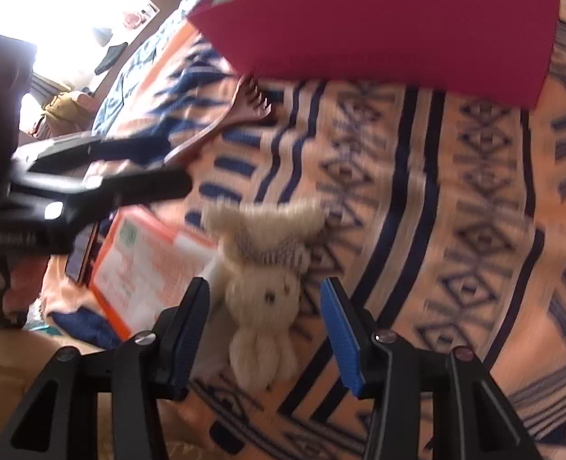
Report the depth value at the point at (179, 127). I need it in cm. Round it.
It's 30 cm away.
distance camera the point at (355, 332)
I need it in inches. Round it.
3 in from the camera.
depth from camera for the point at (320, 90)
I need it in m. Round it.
Close to 0.22 m.
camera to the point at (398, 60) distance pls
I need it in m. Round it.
Estimated at 0.16 m.
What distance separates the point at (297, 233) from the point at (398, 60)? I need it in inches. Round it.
~6 in
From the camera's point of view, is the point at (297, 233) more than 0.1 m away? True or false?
True
